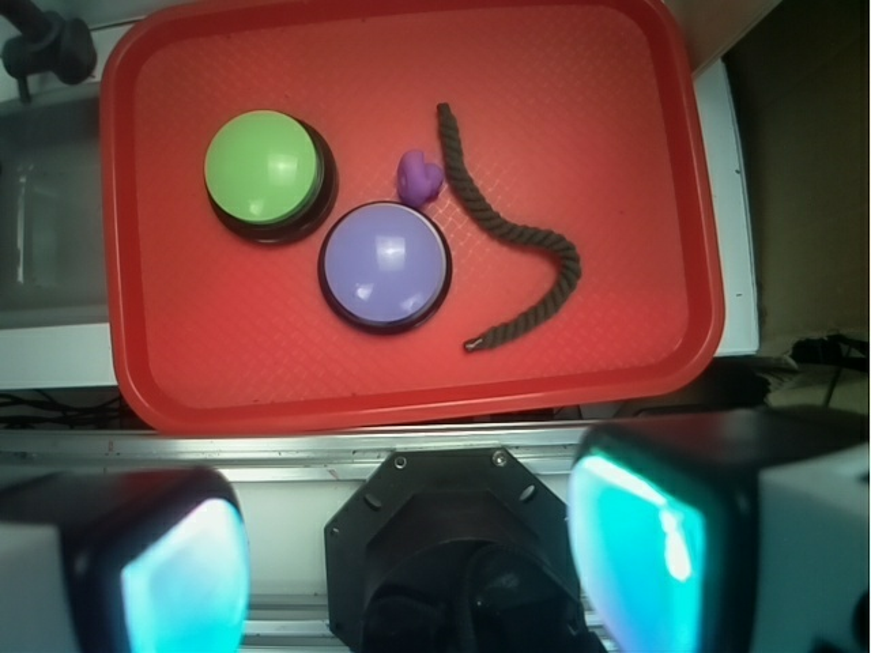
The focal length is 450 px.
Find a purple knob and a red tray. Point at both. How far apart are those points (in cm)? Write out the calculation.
Purple knob: pixel (418, 177), depth ≈ 27.3 cm
Red tray: pixel (272, 381), depth ≈ 29.8 cm
Gap in the image plane ≈ 16.0 cm
Depth gap = 29.8 − 27.3 = 2.5 cm
Distance = √(gap in the image plane² + depth gap²) = √(16.0² + 2.5²) = 16.2 cm
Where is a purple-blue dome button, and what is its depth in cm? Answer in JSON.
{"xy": [384, 260], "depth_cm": 26.8}
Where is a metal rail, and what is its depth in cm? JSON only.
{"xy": [408, 441], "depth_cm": 28.2}
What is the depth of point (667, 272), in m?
0.30
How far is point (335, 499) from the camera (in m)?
0.29
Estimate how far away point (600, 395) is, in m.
0.29
